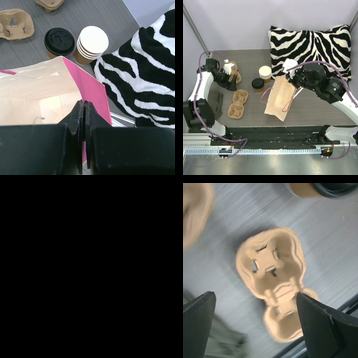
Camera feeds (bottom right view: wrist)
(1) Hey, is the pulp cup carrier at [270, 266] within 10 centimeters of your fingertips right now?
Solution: no
